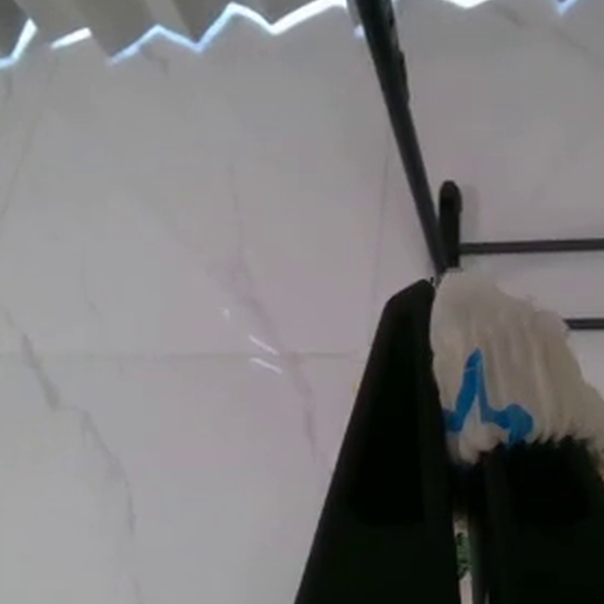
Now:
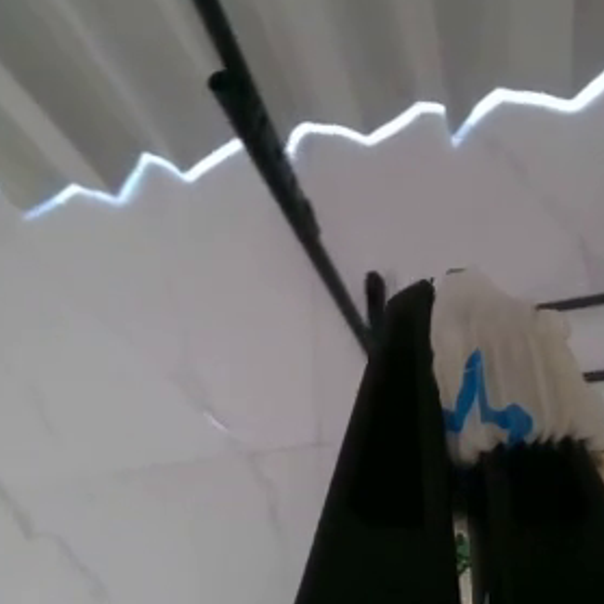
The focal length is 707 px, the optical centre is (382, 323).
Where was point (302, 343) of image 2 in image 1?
[363, 244]
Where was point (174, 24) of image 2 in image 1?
out of view
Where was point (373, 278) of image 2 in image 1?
[449, 188]
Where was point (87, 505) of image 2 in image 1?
[117, 379]
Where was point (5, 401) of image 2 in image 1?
[48, 263]
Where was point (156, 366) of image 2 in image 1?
[207, 248]
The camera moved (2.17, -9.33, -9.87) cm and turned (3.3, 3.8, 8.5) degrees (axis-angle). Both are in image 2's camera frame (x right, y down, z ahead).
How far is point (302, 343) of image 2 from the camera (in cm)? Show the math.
Same point in image 1: (363, 244)
Lens distortion: small
Without the rotation = (363, 244) rotated by (-3.3, -3.8, -8.5) degrees = (308, 292)
Shift in y = 292 - 343 = -51 px
Pixels from centre = 292 - 323 = -31 px
Depth = (focal length * move down - pixels from centre * move ahead) / shift = (707 * (-9.33) - (-31) * (-9.87)) / (-51) = (-6596.31 - 305.97) / (-51) = -6902.28 / (-51) = 135.3 cm
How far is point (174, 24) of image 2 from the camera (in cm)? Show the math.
Same point in image 1: out of view, so can't triangulate
Depth: about 123.7 cm
